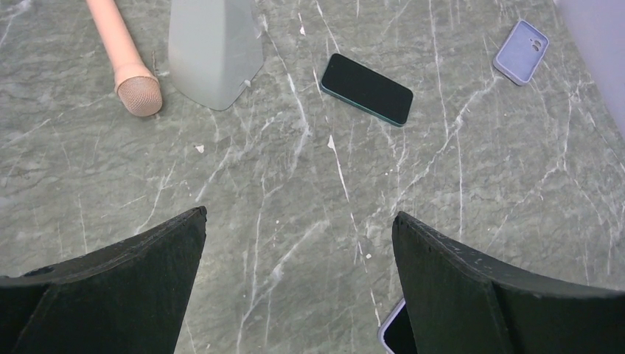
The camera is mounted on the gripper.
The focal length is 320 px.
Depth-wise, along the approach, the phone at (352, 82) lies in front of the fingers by 34.1 centimeters.
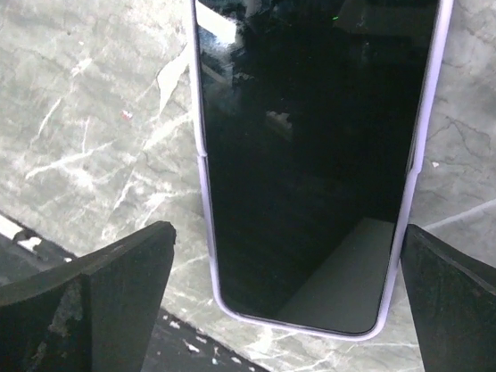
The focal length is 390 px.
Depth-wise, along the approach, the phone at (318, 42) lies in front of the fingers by 2.8 centimeters.
